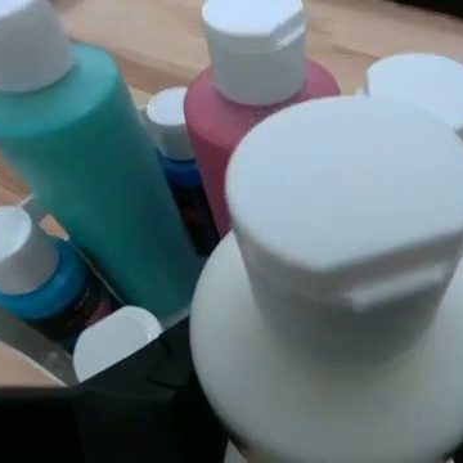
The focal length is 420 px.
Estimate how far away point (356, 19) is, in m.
0.40
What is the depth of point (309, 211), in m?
0.04
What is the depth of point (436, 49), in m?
0.37
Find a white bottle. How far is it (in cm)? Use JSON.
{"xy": [358, 243], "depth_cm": 3.7}
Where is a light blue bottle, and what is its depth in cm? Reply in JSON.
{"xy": [52, 109], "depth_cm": 12.7}
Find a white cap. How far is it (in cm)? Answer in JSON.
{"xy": [255, 27], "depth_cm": 10.1}
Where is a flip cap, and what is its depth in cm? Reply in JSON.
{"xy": [421, 77], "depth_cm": 9.0}
